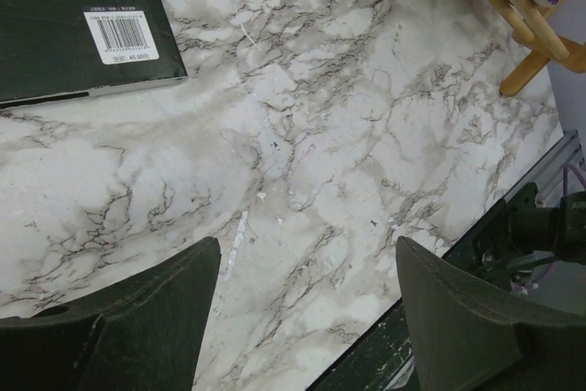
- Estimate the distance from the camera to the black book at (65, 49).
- around 20.7 cm
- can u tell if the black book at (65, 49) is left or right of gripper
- left
